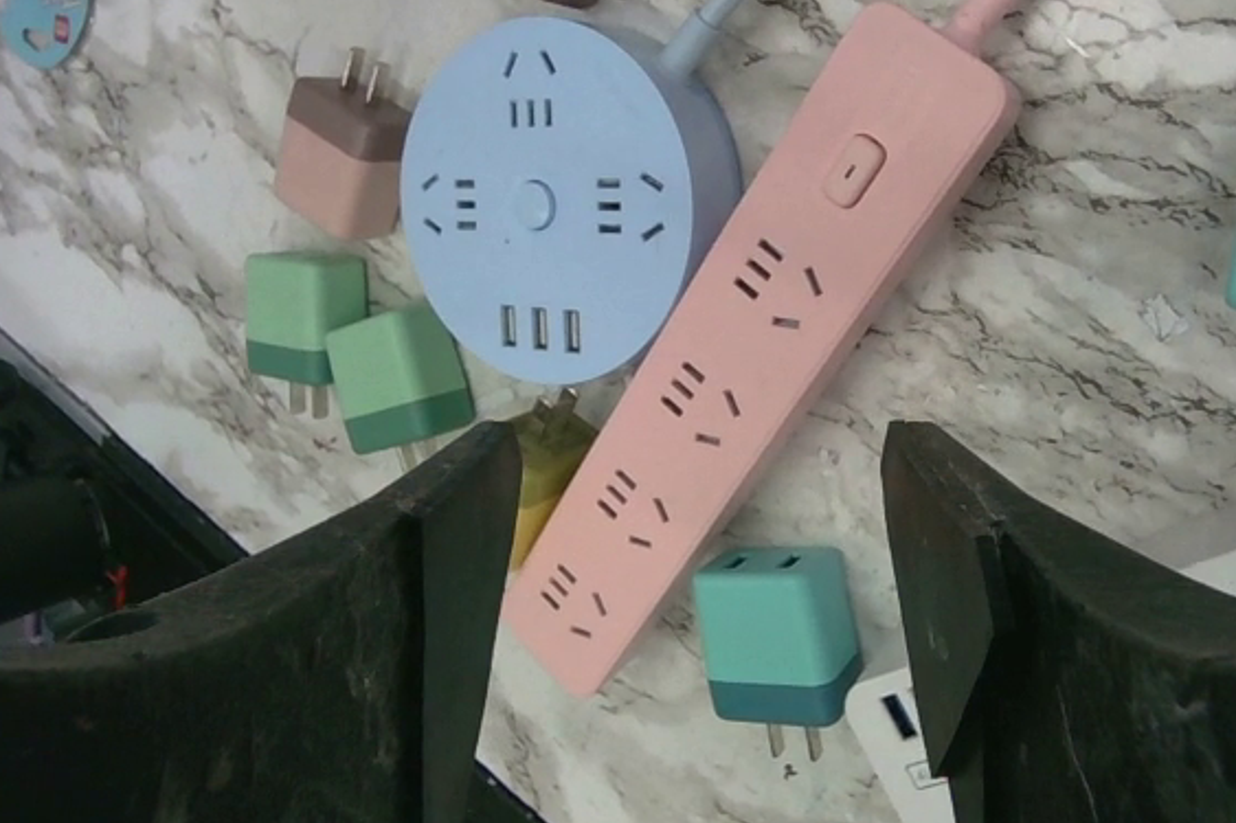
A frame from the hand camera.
Input: If the long pink power strip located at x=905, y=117 were slid sideways to the nearer side edge of the photo, which edge would it reach, right or left?
Output: right
Input: With a single light equally far from each, which of the teal plug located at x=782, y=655 or the round blue socket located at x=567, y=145 would shade a tinier patch of the surface behind it?
Output: the teal plug
Input: A tool is carried from the round blue socket straight over to the teal plug. Does it head right or left in the picture?
Output: right
Input: If a claw at its widest opening fit the round blue socket with no room to spare, could it pick up the teal plug?
Output: yes
Input: From the camera's angle, does the round blue socket head right if it's pushed away from the teal plug?
Output: no
